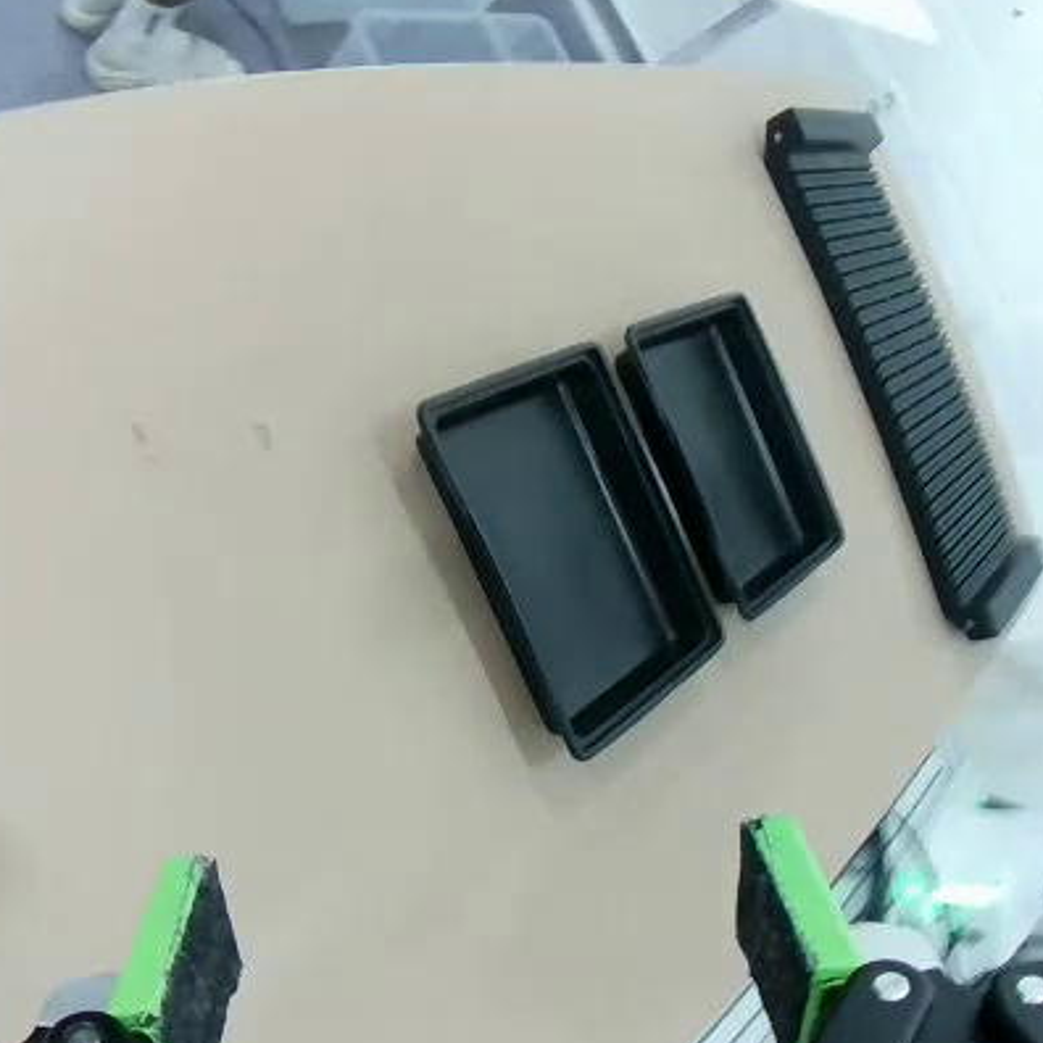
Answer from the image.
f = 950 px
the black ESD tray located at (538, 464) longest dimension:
18.9 centimetres
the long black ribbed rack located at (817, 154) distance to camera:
75.5 centimetres
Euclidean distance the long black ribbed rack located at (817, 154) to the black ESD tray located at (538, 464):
46.9 centimetres
